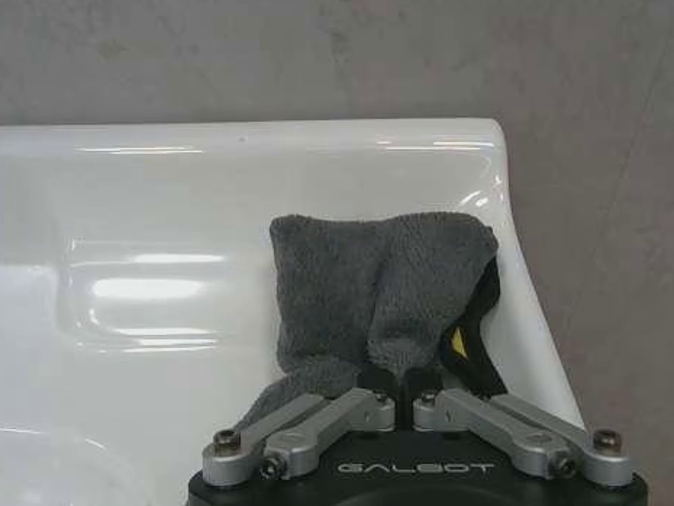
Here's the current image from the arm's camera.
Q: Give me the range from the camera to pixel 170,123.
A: 0.282 m
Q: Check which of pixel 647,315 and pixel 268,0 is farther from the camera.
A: pixel 647,315
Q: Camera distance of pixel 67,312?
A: 0.278 m
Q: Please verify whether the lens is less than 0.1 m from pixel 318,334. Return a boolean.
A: false
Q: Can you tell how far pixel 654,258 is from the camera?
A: 0.353 m
